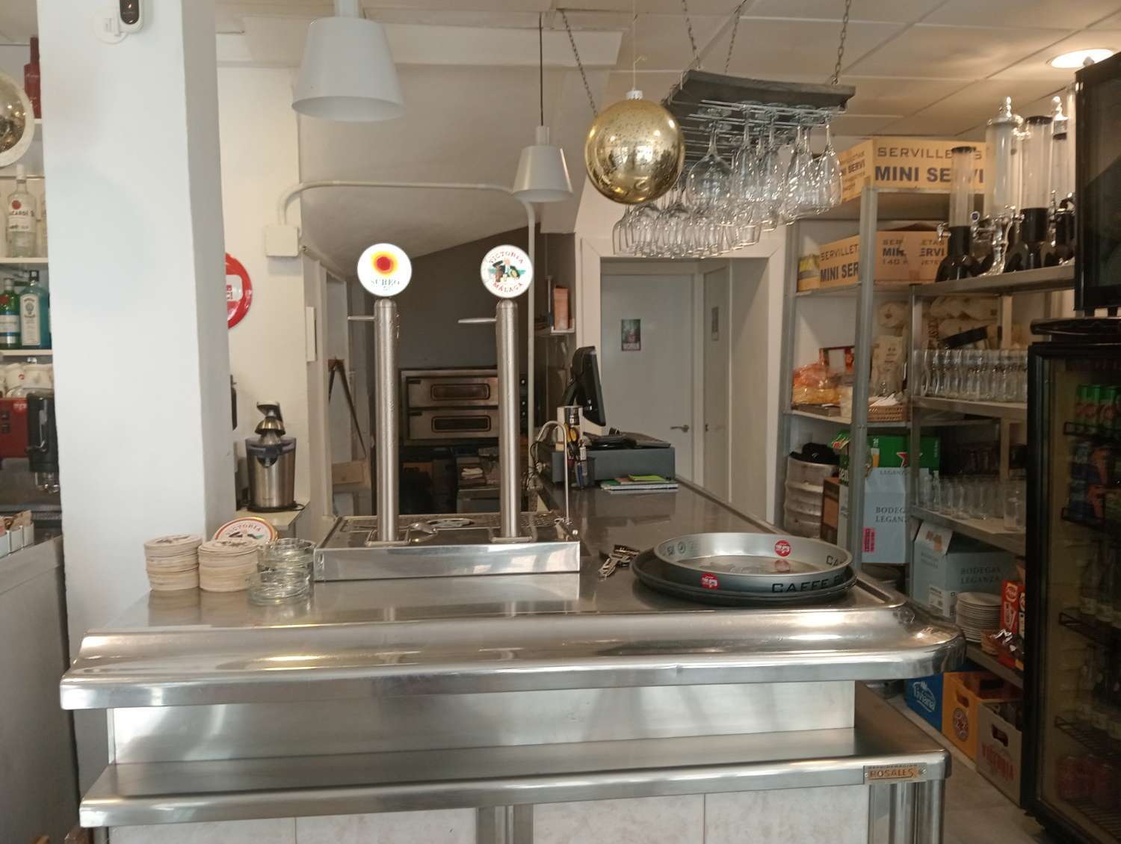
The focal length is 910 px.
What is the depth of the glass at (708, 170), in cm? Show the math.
Opposite edges: (716, 127), (695, 212)
Physical size ~ 19.2 cm
Size in pixels = sqrt((716 - 695)**2 + (212 - 127)**2) = 88 px
Depth = focal length * physical size / size in pixels = 910 * 19.2 / 88 = 198.5 cm
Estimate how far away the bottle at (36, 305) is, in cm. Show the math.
Opposite edges: (32, 271), (35, 349)
Physical size ~ 26.9 cm
Size in pixels = sqrt((35 - 32)**2 + (349 - 271)**2) = 78 px
Depth = focal length * physical size / size in pixels = 910 * 26.9 / 78 = 313.8 cm
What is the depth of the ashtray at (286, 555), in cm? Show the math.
Opposite edges: (259, 554), (313, 557)
Physical size ~ 8.9 cm
Size in pixels = sqrt((313 - 259)**2 + (557 - 554)**2) = 54 px
Depth = focal length * physical size / size in pixels = 910 * 8.9 / 54 = 150.0 cm
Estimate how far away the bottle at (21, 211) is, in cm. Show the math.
Opposite edges: (20, 165), (22, 257)
Physical size ~ 29.9 cm
Size in pixels = sqrt((22 - 20)**2 + (257 - 165)**2) = 92 px
Depth = focal length * physical size / size in pixels = 910 * 29.9 / 92 = 295.8 cm
